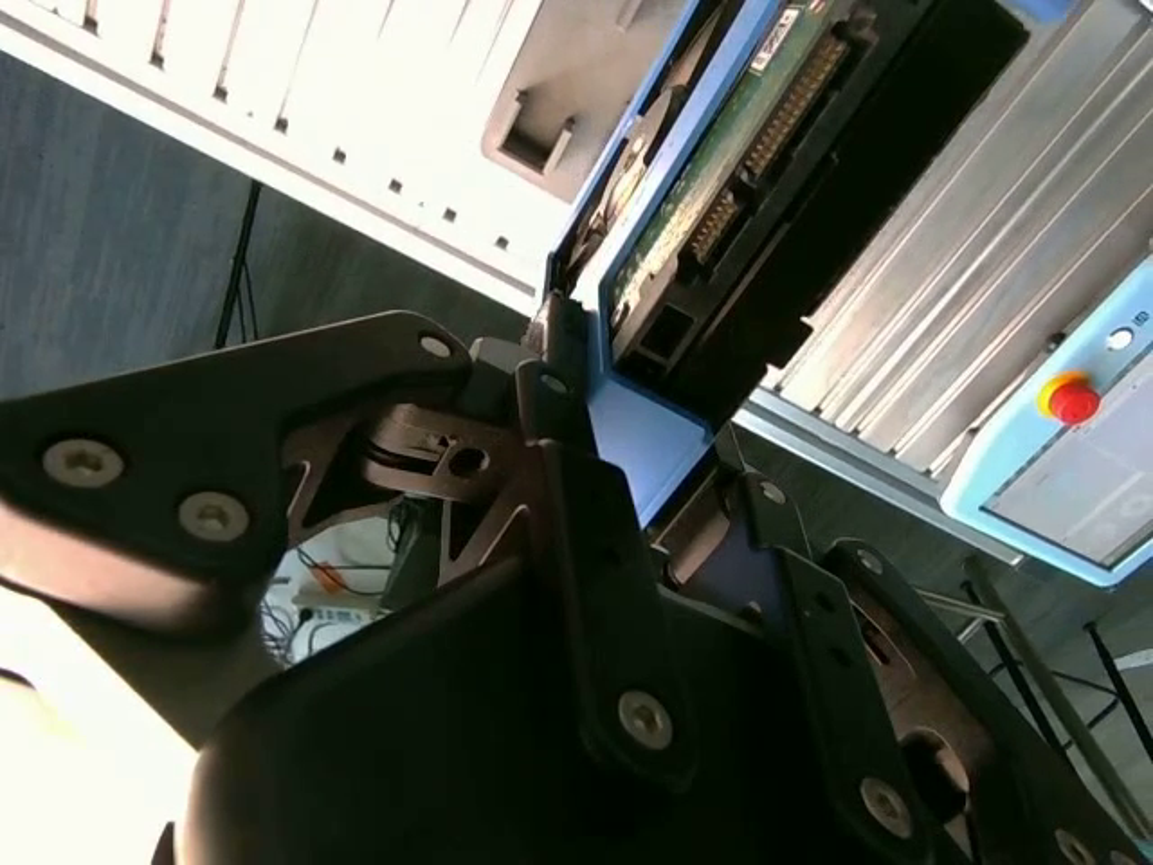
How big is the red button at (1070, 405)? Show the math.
Physical size ≈ 3.7 cm
Opposite edges: (1054, 376), (1080, 424)
Apparent size = √((1080 - 1054)² + (424 - 376)²) = 55 px
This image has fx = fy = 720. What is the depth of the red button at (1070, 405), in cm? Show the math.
Depth = focal length · physical size / apparent size = 720 · 3.7 / 55 = 48.4 cm
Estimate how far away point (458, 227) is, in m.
0.49
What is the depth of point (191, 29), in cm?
43.0
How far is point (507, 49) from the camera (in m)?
0.43
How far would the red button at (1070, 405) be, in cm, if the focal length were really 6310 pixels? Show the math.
Depth = focal length · physical size / apparent size = 6310 · 3.7 / 55 = 424.5 cm
